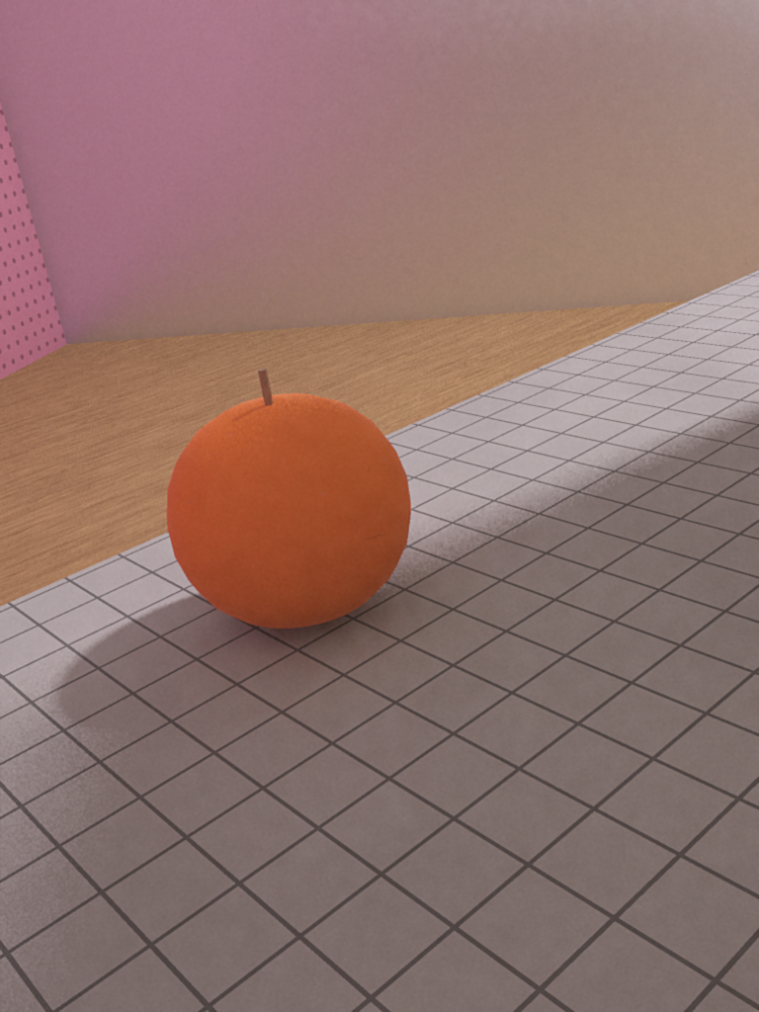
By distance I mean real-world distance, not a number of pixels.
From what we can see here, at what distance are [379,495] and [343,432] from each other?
0.02m

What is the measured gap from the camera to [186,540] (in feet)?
0.91

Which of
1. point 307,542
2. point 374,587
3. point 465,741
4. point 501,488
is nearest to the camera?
point 465,741

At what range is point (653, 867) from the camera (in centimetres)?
19.8

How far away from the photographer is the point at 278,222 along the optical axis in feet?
11.13

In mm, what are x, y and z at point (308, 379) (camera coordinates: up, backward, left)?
(364, -2947, 203)

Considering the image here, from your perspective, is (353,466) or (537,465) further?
(537,465)

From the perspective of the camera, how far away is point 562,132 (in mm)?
3023

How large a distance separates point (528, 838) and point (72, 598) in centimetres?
19.1

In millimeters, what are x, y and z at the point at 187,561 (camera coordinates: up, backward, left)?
(-15, -282, 53)

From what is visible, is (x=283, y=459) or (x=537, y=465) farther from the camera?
(x=537, y=465)

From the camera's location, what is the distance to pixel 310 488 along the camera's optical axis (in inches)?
10.48

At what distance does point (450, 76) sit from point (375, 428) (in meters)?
3.03

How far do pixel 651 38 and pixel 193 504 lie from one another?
299.6cm

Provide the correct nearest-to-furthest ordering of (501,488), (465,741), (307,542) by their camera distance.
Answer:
(465,741)
(307,542)
(501,488)

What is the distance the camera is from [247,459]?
269mm

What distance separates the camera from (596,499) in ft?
1.16

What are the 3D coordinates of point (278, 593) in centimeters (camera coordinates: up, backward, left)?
(-2.3, -27.3, 2.7)

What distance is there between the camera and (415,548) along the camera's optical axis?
1.113ft

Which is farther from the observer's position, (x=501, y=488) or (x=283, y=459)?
(x=501, y=488)

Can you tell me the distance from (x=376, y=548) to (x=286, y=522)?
2.7 centimetres

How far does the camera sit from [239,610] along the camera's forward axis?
28.2 cm

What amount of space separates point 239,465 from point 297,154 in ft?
10.54
